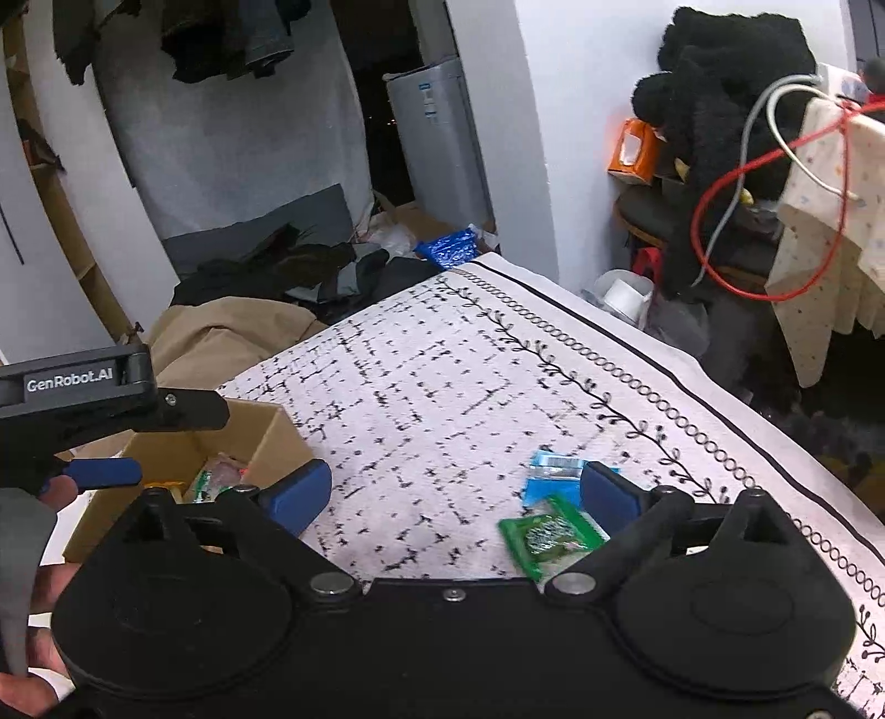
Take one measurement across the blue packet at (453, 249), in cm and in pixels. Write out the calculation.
Actual size: about 14.8 cm
Opposite edges: (426, 258), (476, 243)
Size in the image = sqrt((476 - 426)^2 + (258 - 243)^2) = 52 px
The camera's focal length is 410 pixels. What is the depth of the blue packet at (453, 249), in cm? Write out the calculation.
Distance = focal length * actual size / size in the image = 410 * 14.8 / 52 = 116.7 cm
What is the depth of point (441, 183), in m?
1.311
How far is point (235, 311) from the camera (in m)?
0.792
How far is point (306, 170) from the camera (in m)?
1.606
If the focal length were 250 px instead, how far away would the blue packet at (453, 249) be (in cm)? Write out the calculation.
Distance = focal length * actual size / size in the image = 250 * 14.8 / 52 = 71.2 cm
